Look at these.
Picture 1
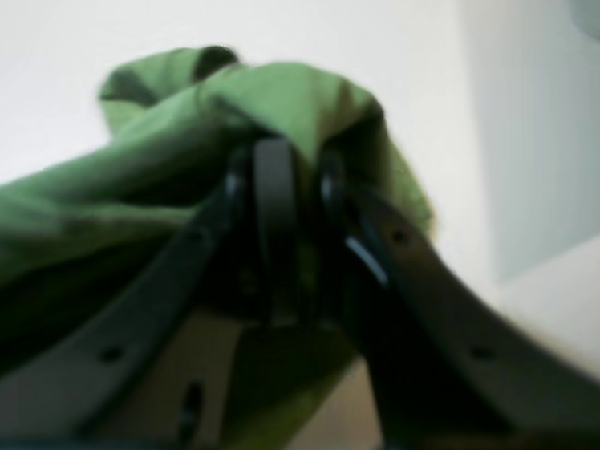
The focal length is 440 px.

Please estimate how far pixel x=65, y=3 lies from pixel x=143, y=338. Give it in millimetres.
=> 369
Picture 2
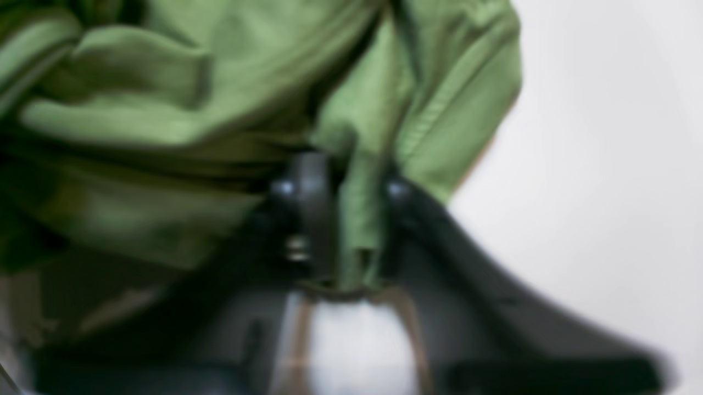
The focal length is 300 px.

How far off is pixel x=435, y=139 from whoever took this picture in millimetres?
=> 97
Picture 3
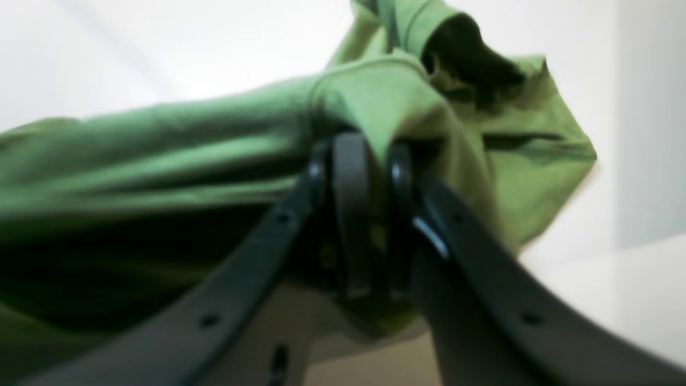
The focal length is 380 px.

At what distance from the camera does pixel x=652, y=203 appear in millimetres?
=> 263
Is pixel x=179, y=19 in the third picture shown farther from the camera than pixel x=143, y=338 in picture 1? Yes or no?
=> Yes.
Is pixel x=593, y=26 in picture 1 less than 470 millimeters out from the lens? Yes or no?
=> Yes.
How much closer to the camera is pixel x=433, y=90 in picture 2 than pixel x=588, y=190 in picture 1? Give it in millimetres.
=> 184
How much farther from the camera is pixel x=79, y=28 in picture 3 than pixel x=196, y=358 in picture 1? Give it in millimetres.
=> 261
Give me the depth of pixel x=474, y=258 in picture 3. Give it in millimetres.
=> 69
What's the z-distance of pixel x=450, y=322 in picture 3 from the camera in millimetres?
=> 75
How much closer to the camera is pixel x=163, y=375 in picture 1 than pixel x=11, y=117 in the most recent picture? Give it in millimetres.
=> 244
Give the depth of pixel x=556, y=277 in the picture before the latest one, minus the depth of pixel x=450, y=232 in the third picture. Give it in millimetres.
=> 30
